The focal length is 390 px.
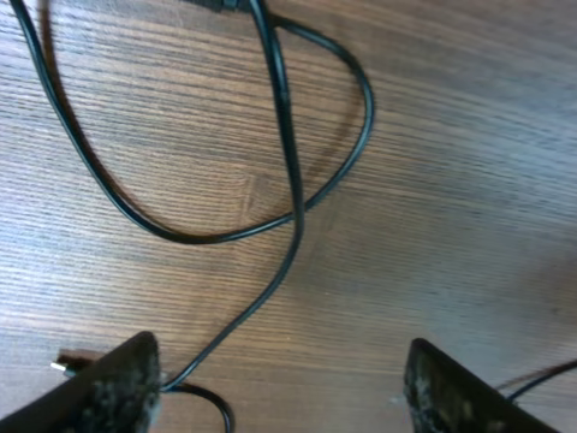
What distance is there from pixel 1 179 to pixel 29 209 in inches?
0.57

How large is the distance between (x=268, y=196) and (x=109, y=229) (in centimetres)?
6.7

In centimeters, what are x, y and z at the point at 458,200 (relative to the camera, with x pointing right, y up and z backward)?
(7.6, 0.7, -17.5)

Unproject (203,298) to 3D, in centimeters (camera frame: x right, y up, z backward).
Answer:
(-4.0, -3.9, -18.3)

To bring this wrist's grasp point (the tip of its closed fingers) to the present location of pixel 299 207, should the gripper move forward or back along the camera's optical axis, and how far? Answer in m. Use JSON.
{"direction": "forward", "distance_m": 0.069}

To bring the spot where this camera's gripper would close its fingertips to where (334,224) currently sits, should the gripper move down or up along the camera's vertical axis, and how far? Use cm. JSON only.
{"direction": "up", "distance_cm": 3.1}

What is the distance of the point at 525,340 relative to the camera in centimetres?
22.3

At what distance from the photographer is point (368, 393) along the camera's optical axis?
0.749ft

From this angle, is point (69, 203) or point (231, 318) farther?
point (231, 318)

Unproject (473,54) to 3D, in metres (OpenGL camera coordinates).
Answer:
(0.070, 0.061, -0.146)

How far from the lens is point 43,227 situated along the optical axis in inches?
6.22

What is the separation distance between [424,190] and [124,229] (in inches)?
5.10

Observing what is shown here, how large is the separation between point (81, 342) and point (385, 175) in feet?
0.53

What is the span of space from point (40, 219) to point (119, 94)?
0.06m

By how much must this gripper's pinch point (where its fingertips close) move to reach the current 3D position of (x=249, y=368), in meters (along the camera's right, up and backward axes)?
(-0.020, -0.047, -0.112)

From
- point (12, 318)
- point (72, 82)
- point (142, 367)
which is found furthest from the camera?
point (12, 318)

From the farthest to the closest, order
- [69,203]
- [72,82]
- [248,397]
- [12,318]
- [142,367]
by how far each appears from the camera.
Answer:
1. [248,397]
2. [12,318]
3. [69,203]
4. [72,82]
5. [142,367]

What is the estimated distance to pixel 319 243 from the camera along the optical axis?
0.579 feet

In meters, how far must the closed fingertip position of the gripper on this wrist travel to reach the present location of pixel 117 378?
0.04

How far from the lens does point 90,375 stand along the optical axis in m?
0.07

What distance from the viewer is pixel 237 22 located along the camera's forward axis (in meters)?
0.13

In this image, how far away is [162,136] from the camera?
0.15 metres

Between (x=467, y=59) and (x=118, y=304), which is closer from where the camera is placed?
(x=467, y=59)

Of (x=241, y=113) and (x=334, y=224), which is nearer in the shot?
(x=241, y=113)

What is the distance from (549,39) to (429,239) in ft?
0.30

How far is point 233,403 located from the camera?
0.22 meters

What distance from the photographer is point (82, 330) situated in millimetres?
183
